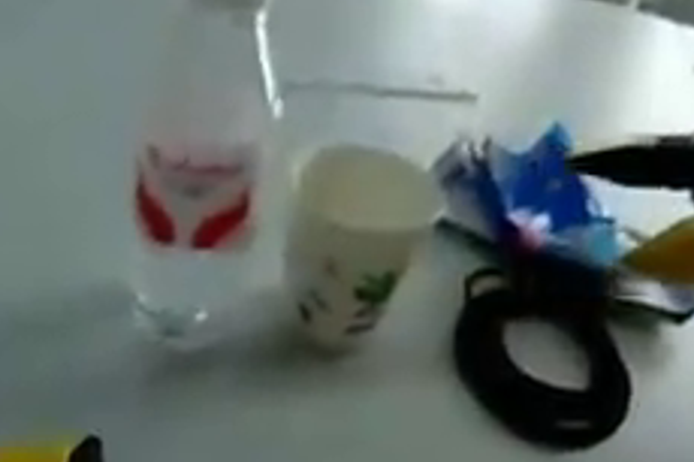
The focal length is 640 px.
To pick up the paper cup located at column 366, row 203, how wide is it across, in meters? Around 0.055m, I'd say.
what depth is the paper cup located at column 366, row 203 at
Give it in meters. It's 0.322m away.
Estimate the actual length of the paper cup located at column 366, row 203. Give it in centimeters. Probably 9.5cm.
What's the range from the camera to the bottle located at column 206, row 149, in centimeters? The bottle located at column 206, row 149 sits about 21.9cm away.
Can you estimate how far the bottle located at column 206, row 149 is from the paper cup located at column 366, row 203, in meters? Looks like 0.116m.
